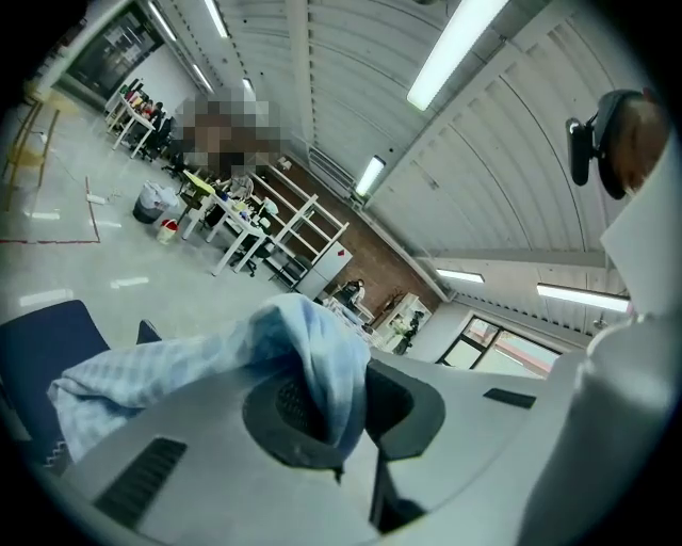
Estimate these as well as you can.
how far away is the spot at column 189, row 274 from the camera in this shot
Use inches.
54.4
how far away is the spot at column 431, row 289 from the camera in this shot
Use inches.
195.6
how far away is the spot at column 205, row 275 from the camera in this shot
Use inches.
63.5
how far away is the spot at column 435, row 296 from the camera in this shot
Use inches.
197.5
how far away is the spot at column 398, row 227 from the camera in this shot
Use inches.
164.7
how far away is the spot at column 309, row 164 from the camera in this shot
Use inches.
156.7
